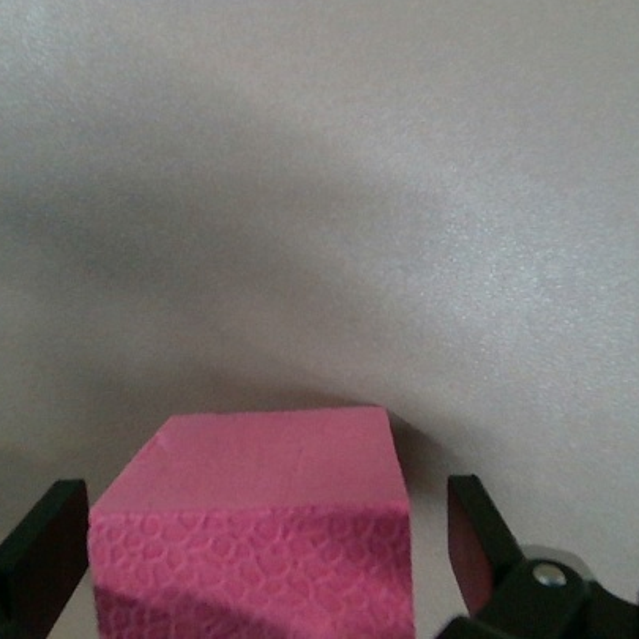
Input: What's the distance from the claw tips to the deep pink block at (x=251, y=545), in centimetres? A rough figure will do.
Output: approximately 5 cm
